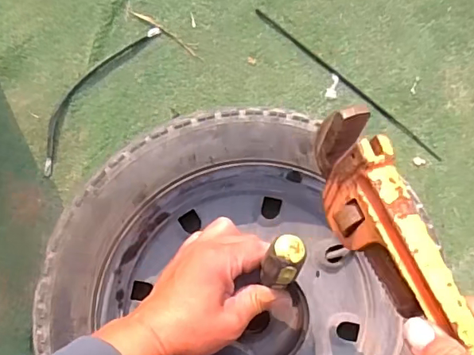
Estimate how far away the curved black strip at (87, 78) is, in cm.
54.5
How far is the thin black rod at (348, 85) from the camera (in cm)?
60.1
